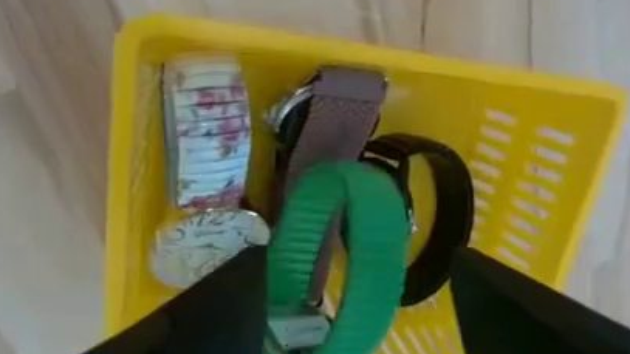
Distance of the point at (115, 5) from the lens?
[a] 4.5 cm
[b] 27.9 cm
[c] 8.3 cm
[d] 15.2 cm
d
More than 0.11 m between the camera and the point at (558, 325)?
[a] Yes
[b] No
b
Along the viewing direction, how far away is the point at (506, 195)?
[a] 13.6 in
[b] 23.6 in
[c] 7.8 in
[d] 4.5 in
c
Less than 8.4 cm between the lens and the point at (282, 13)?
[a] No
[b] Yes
a
